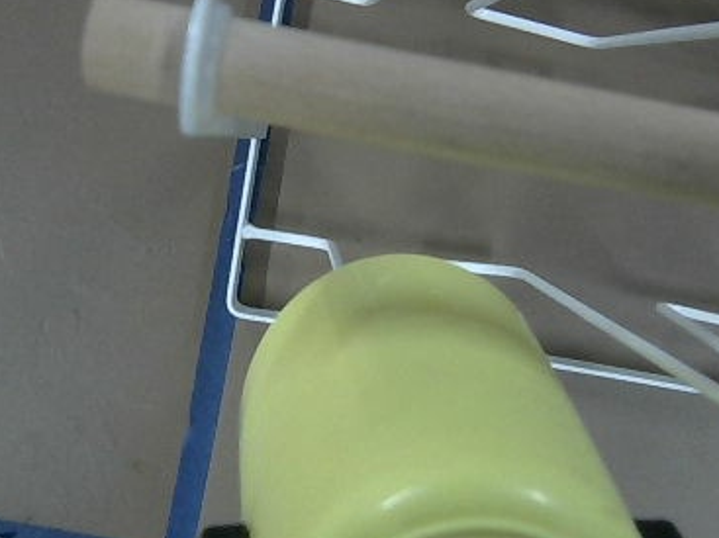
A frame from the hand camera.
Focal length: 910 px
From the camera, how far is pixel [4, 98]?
Approximately 289 mm.

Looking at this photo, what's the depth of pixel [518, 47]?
292 mm or so.

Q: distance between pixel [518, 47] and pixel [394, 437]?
Estimated: 191 mm.

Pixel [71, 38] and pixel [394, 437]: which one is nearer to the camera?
Pixel [394, 437].

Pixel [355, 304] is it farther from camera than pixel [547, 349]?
No.

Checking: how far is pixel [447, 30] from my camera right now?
Roughly 290 mm from the viewpoint.

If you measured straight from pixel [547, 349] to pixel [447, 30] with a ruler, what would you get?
Straight line: 110 mm.

